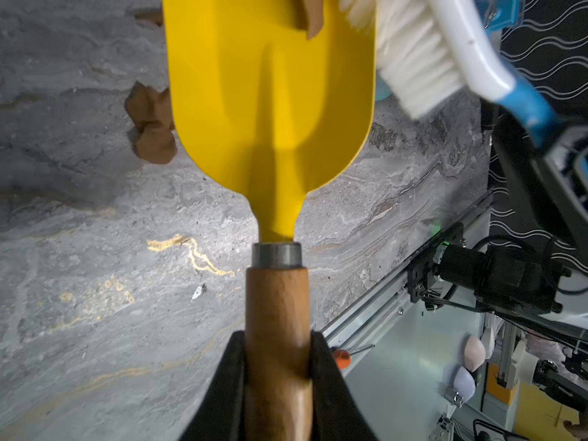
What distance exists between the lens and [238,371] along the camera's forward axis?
69mm

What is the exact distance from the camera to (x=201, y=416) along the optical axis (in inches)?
2.17

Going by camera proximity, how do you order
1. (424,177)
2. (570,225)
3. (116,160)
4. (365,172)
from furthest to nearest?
1. (424,177)
2. (365,172)
3. (116,160)
4. (570,225)

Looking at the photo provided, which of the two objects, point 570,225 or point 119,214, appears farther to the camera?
point 119,214

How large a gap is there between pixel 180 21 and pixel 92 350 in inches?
7.41

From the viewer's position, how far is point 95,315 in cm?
15.6

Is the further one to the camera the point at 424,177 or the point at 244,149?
the point at 424,177

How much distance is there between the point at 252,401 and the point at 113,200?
143mm

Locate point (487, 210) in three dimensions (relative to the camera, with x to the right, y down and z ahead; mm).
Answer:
(480, -26, 637)

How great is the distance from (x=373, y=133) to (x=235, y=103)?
0.250 m

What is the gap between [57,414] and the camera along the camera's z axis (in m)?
0.153

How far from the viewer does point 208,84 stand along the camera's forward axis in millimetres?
84

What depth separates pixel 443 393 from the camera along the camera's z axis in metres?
0.673

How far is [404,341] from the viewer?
1.521 feet

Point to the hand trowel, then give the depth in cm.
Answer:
(271, 95), 8.8 cm

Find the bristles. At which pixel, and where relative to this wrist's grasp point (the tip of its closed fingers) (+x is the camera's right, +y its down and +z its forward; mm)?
(416, 57), offset (45, -97, -15)

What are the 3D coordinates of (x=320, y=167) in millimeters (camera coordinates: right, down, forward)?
(9, -19, 90)

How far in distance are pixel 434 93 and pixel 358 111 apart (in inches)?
1.19

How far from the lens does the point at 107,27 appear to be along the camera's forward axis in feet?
0.428
